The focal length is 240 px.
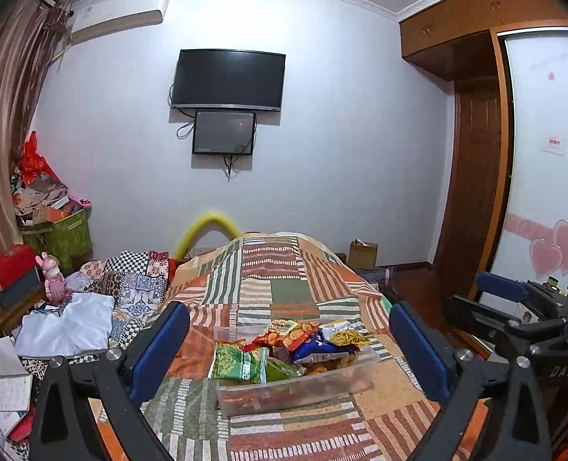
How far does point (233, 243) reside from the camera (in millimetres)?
940

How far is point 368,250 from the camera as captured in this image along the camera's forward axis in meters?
1.649

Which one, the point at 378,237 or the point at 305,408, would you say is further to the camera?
the point at 378,237

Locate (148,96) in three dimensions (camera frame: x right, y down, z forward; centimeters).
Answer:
(-93.9, -93.0, 129.4)

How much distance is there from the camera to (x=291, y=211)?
1.787 meters

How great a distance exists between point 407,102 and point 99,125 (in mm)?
2512

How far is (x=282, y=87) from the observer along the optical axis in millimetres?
1439

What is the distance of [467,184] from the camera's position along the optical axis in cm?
172.6

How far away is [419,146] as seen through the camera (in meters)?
1.878

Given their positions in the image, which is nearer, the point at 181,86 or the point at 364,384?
the point at 364,384

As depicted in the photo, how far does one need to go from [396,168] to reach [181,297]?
193.4 centimetres

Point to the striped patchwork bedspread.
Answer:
(289, 452)

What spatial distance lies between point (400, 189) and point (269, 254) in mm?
1646

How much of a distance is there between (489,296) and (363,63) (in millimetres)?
1920

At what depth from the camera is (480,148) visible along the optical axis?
4.985ft

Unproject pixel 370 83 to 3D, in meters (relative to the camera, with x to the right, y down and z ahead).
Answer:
(0.698, -1.203, 1.613)

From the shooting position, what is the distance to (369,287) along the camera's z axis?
28.57 inches

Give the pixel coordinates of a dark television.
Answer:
(229, 79)

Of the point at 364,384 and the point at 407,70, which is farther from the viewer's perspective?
the point at 407,70
